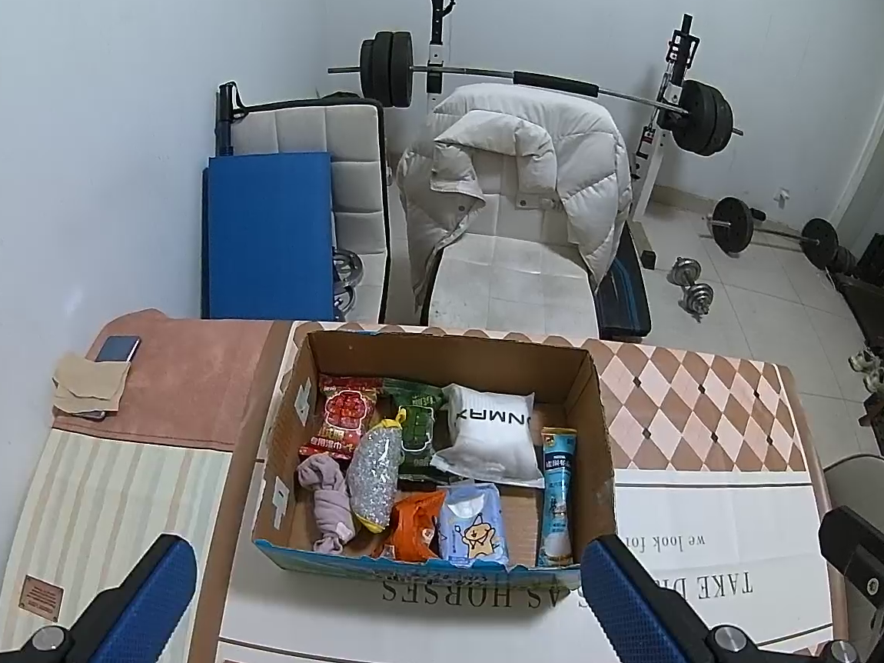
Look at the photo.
1. Seen from the camera, which is farther off, the white jacket or the green bag at [418, 417]?
The white jacket.
2. Work out how far the silvery pouch is from the camera's viewpoint.
18.9 inches.
3. How far are the white jacket at [514, 186] and the light blue pack at [472, 524] from each other?
37.8 inches.
4. Measure the red snack bag at [343, 417] to the phone at [117, 349], straight line.
16.7 inches.
5. Compare the light blue pack at [472, 524] with the beige cloth at [86, 390]: which one is closer to the camera?
The light blue pack.
6. Checking: how far is the pink cloth at [328, 501] from my camera right now?
19.2 inches.
7. Please estimate how far the white pillow pack at [487, 436] lies from the tall tube at [560, 494].
4.1 inches.
